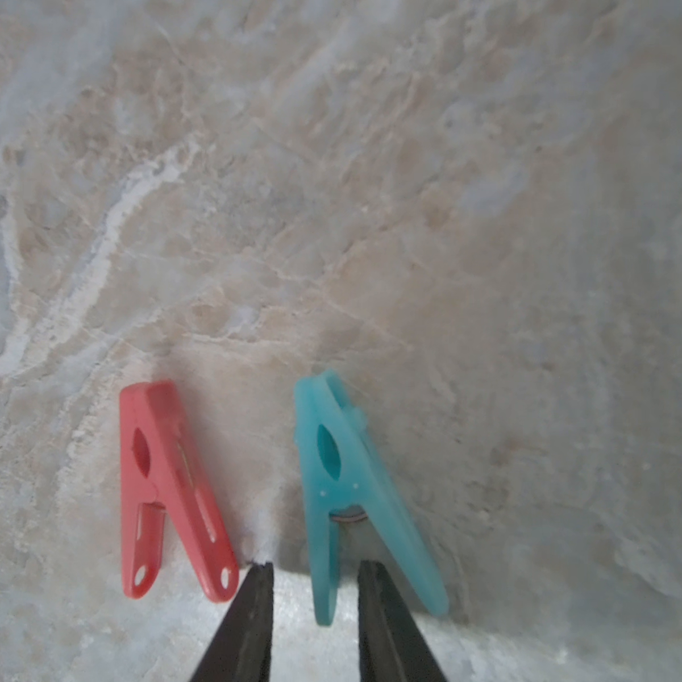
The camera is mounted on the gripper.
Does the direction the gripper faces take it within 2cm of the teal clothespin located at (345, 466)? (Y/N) N
